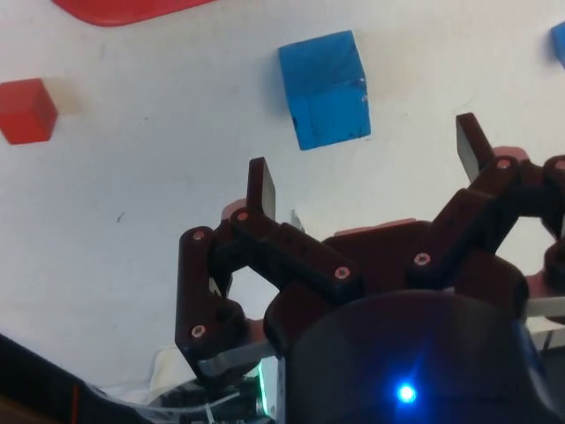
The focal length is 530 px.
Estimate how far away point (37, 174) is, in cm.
42.2
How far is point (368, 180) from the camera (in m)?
0.468
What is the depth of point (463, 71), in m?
0.384
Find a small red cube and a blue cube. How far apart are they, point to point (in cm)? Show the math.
Small red cube: at (26, 110), depth ≈ 33.6 cm
Blue cube: at (325, 90), depth ≈ 32.1 cm
Offset across the image ≈ 18.5 cm
Depth offset = 33.6 - 32.1 = 1.5 cm
Distance = √(offset across the image² + depth offset²) = √(18.5² + 1.5²) = 18.6 cm
